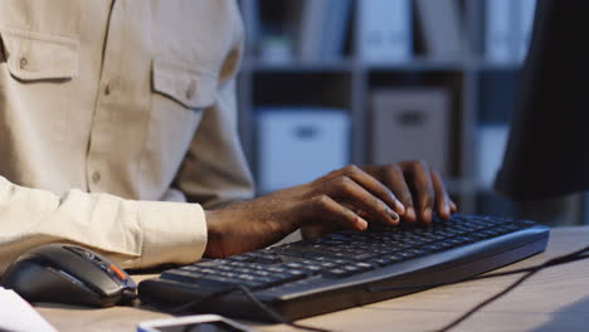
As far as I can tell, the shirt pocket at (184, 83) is 160 cm from the camera.
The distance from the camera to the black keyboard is 105 cm.
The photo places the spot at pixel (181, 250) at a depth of 118 cm.
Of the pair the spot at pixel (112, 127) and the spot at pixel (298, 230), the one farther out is the spot at pixel (112, 127).
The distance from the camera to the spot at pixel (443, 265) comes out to 110 cm.
